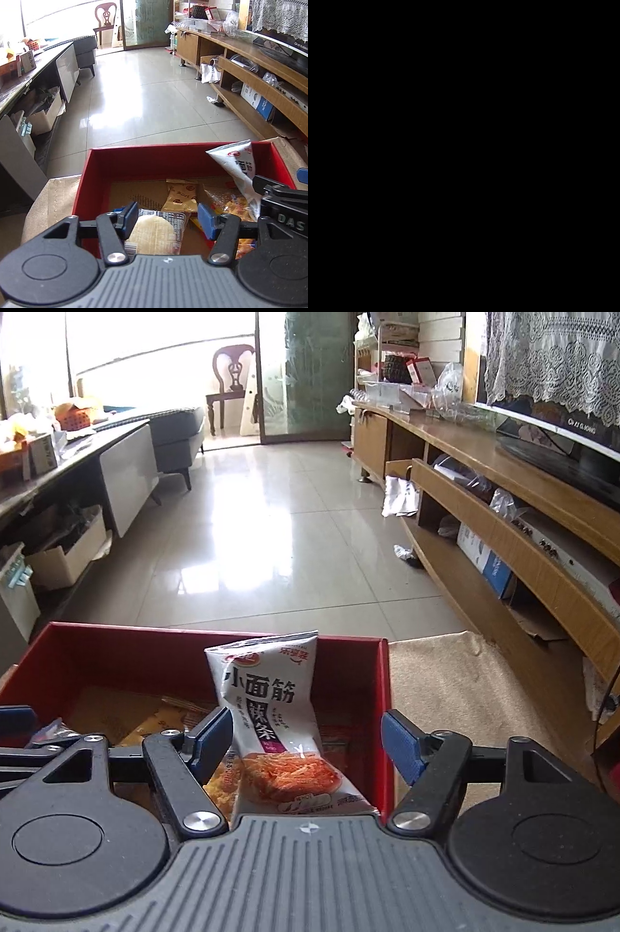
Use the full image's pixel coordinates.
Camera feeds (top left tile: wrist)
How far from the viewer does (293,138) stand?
0.55 m

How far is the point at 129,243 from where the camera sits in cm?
16.1

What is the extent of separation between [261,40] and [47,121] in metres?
1.23

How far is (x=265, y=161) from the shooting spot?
239 millimetres

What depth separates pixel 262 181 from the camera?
5.62 inches

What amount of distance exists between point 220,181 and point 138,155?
0.13 metres

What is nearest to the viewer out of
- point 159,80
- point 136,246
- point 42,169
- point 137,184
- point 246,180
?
point 136,246

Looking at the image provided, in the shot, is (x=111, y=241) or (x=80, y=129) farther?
(x=80, y=129)

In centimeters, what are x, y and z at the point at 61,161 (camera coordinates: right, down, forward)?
(-40.7, 2.6, 69.9)

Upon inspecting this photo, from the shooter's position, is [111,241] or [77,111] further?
[77,111]

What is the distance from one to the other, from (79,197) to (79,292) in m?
0.17

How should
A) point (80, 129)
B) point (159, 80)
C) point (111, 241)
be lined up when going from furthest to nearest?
point (159, 80) → point (80, 129) → point (111, 241)

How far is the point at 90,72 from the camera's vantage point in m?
1.54

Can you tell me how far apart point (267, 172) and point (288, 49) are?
848mm

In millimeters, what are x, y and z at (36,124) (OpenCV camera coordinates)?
(-481, -125, 597)

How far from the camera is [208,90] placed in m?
1.10

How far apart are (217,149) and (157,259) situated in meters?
0.19

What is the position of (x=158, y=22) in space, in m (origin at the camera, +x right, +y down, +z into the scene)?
(0.019, -1.891, 2.019)

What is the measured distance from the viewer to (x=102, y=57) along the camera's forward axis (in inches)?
77.27

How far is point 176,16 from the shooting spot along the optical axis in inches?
55.89

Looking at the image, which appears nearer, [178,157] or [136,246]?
[136,246]

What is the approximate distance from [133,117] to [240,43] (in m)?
0.72

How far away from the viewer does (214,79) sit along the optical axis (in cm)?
89.1
